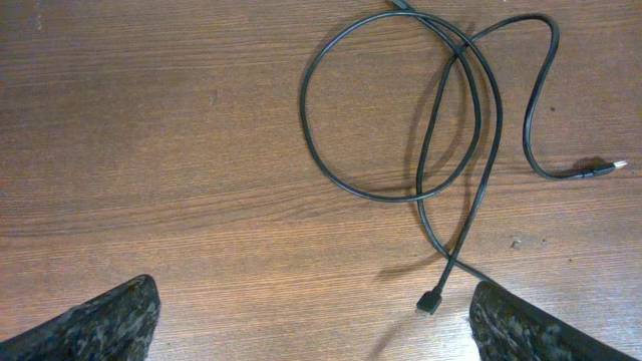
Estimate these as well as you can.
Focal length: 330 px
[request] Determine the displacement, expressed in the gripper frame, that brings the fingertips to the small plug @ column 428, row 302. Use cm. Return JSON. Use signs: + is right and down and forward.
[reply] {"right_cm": 10.5, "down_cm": 17.3, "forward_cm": 16.1}
